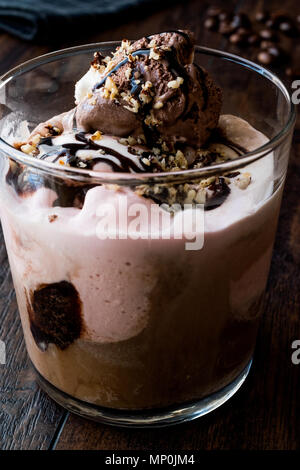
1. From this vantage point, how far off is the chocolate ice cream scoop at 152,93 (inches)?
Maybe 11.8 inches.
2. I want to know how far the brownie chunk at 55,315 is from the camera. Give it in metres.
Maybe 0.293 metres.
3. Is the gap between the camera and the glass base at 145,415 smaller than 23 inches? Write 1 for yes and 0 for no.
1
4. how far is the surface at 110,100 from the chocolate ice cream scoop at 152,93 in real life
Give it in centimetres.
It's about 1.3 centimetres.
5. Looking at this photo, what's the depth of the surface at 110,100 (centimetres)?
Somewhere near 29.9 centimetres.
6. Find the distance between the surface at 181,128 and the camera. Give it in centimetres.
30.4 centimetres.
